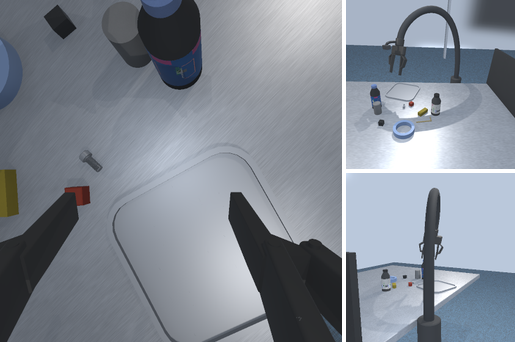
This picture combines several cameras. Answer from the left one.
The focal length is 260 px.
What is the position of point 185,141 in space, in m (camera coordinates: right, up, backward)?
(0.018, 0.036, -0.319)

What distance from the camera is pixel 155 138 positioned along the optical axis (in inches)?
12.76

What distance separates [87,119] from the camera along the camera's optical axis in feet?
1.102

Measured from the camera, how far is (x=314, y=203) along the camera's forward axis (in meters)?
0.300

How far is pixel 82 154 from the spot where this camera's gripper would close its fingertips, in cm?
20.3

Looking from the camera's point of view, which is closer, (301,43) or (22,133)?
(301,43)

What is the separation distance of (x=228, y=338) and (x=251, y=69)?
0.319m

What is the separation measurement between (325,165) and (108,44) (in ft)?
0.990

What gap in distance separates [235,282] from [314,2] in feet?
1.111

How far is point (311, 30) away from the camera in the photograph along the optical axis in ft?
0.975

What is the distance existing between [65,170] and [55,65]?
14.0cm

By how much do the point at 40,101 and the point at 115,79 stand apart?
10.8 cm

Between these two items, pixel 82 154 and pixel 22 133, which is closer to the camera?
pixel 82 154

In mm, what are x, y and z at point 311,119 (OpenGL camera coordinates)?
(162, 60, -299)

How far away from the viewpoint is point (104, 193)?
0.334 metres

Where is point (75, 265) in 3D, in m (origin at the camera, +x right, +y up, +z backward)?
(-0.126, -0.124, -0.341)

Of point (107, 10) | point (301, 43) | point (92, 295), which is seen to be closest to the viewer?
point (107, 10)

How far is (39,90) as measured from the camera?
1.130 feet

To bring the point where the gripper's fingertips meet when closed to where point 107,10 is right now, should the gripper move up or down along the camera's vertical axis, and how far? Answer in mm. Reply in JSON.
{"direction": "up", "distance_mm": 183}

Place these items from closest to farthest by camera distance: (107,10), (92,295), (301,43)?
(107,10)
(301,43)
(92,295)

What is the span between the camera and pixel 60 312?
345 millimetres

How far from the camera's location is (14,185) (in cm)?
34.7

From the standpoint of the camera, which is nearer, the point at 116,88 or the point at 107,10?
the point at 107,10

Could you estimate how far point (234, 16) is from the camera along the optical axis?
309mm

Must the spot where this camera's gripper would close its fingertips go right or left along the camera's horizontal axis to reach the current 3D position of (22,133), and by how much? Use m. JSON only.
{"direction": "left", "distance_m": 0.189}

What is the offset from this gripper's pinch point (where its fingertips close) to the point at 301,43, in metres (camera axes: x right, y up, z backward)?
(0.161, 0.167, -0.150)

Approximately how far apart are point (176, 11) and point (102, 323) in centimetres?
36.1
